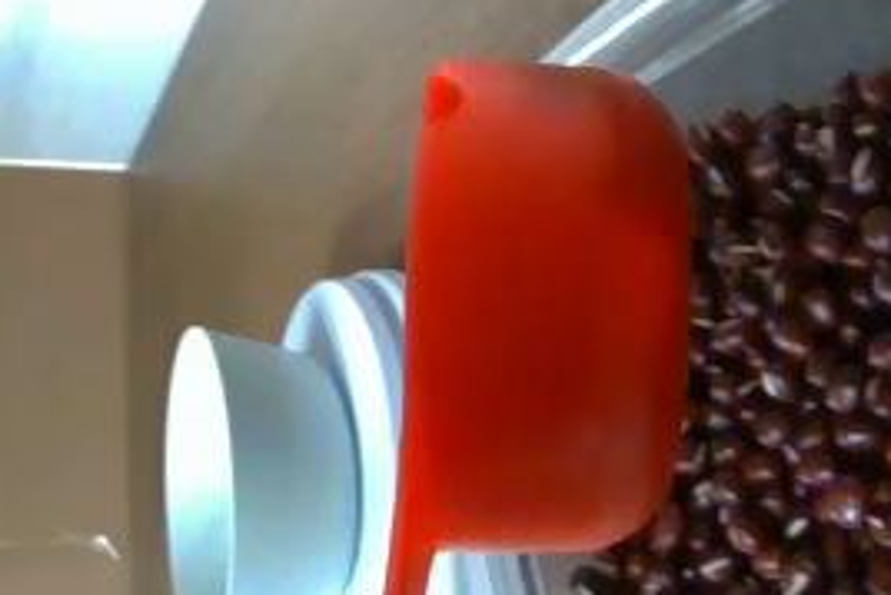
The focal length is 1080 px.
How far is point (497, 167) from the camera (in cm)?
10.2
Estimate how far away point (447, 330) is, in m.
0.097
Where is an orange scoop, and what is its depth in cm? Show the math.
Location: (550, 164)
Edge pixels: (407, 360), (682, 380)
Size in the image = √((682 - 407)² + (380 - 360)²) = 276 px
True size ≈ 2.6 cm
Distance from the camera = focal length × true size / size in the image = 1080 × 2.6 / 276 = 10.2 cm
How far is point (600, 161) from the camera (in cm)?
10.2
